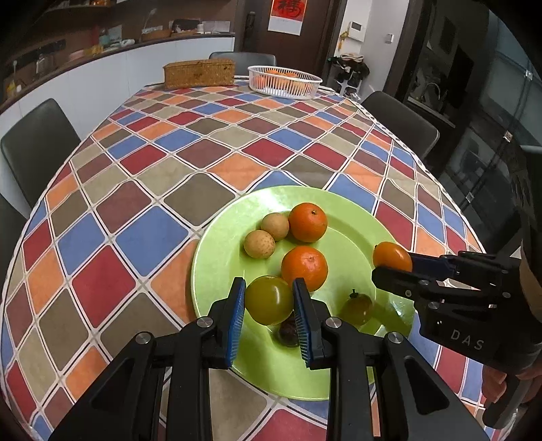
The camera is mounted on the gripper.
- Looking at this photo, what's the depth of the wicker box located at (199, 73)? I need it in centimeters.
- 54.4 cm
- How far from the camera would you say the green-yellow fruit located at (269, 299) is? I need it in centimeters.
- 10.6 cm
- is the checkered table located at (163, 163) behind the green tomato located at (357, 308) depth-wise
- yes
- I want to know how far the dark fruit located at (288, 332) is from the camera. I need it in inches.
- 5.5 in
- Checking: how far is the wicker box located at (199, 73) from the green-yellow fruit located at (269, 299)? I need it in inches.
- 30.2 in
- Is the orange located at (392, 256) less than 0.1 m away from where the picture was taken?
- no
